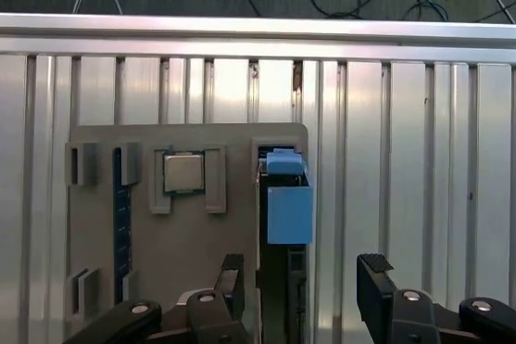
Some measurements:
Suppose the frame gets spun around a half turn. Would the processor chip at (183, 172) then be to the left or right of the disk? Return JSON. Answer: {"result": "right"}
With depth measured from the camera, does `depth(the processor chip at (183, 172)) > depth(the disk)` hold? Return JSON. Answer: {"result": "yes"}
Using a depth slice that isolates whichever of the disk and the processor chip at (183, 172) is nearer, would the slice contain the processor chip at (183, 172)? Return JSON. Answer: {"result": "no"}
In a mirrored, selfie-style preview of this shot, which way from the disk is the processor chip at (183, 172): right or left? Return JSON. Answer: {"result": "right"}
